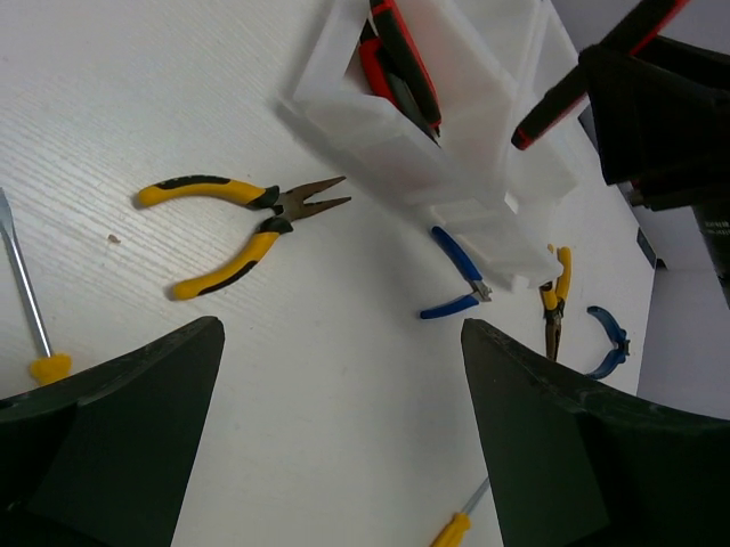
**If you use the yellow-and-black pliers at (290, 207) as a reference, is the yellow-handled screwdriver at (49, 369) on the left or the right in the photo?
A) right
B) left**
B)

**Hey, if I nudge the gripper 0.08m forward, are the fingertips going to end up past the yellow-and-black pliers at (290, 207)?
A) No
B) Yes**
A)

